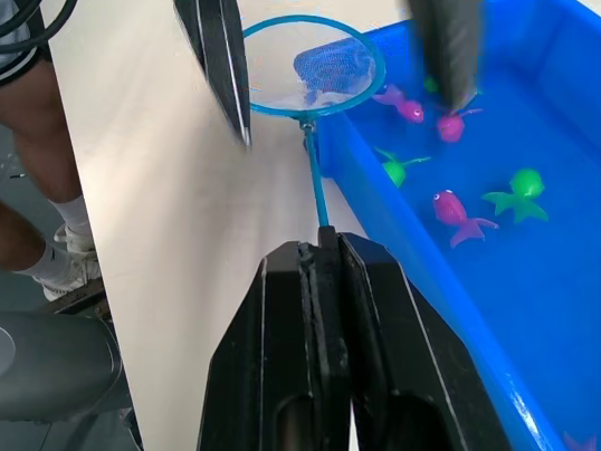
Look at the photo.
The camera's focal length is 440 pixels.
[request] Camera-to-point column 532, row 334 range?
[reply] ~23.6 centimeters
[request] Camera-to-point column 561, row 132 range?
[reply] ~30.5 centimeters
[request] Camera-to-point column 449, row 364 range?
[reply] ~6.2 centimeters
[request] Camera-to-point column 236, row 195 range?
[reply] ~31.7 centimeters
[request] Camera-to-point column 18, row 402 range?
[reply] ~32.4 centimeters
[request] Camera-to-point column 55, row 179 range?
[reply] ~87.3 centimeters
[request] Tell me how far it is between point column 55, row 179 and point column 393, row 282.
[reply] ~95.6 centimeters
